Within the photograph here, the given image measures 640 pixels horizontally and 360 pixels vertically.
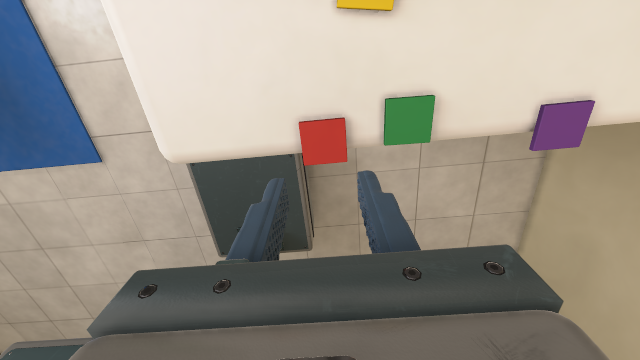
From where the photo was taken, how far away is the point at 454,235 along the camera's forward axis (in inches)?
56.07

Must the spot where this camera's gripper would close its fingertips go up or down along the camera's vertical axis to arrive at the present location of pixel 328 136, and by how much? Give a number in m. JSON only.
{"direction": "up", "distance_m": 0.047}

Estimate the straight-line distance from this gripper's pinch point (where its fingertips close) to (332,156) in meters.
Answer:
0.099

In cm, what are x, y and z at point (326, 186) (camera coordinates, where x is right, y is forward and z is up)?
(3.2, 129.6, -3.2)

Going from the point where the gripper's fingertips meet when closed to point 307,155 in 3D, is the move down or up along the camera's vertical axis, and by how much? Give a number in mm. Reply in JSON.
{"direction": "up", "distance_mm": 30}

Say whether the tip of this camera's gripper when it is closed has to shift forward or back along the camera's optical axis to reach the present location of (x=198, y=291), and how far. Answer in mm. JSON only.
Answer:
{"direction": "back", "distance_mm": 95}

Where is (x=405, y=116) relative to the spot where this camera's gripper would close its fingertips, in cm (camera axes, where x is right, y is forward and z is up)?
(7.7, 7.7, 6.4)

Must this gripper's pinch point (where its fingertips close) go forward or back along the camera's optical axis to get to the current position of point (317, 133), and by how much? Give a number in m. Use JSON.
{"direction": "forward", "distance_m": 0.084}

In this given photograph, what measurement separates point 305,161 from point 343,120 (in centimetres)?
5.5

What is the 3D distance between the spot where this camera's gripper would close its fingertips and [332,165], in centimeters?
108.6

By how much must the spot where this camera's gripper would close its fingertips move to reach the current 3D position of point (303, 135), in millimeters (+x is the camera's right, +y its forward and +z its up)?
(-17, 85, 48)

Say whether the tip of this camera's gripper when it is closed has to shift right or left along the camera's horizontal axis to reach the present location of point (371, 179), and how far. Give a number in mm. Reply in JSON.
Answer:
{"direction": "right", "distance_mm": 27}

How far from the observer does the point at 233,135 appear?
256mm

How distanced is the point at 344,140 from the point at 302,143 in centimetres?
4.1

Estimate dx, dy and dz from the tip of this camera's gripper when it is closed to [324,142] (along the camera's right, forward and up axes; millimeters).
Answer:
(3, 88, 42)

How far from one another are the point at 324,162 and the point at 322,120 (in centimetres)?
4.2

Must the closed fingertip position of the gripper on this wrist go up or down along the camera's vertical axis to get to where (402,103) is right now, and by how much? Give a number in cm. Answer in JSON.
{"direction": "up", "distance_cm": 7.4}

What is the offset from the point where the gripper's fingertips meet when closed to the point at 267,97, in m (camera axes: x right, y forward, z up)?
(-0.050, 0.076, 0.081)

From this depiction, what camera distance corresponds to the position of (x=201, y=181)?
3.303 feet

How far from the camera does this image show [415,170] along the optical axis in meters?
1.254
